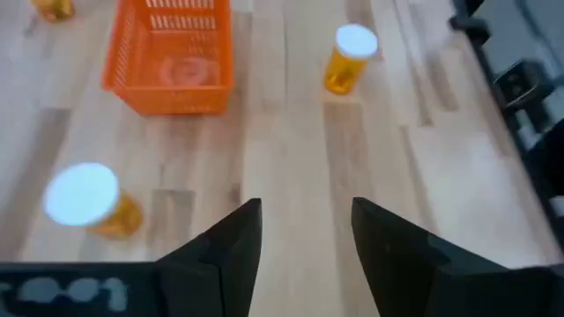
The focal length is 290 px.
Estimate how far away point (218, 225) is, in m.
0.081
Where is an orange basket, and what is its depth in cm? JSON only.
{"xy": [169, 61], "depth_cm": 33.2}
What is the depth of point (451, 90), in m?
0.370
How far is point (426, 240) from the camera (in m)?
0.070
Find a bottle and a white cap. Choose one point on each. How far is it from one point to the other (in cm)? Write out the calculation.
Bottle: at (355, 47), depth ≈ 28.7 cm
White cap: at (81, 197), depth ≈ 18.9 cm
Difference in the image plane ≈ 24.9 cm
Depth difference = 28.7 − 18.9 = 9.8 cm
Total distance = √(difference in the image plane² + depth difference²) = √(24.9² + 9.8²) = 26.8 cm
